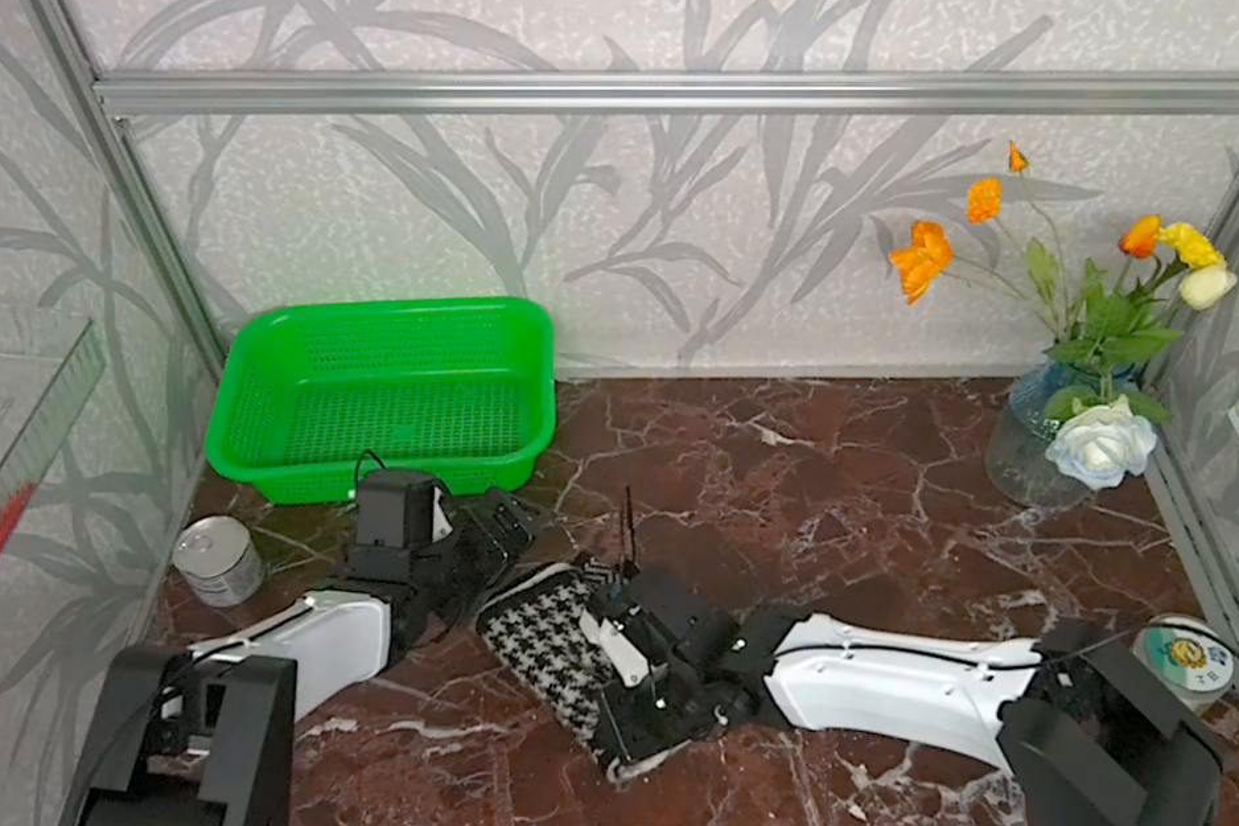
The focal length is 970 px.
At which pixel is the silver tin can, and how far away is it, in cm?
(222, 566), 98.3 cm
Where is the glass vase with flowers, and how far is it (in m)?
(1081, 419), 0.831 m
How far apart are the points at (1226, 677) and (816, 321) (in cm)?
59.2
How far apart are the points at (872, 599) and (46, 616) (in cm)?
82.0
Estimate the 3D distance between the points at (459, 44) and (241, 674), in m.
0.68
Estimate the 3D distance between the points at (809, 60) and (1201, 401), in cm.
64.2
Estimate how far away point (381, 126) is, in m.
1.01
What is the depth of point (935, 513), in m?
1.10
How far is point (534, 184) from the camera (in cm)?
107.1
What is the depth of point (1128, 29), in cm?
94.0
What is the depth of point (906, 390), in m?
1.23
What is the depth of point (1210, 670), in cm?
88.4
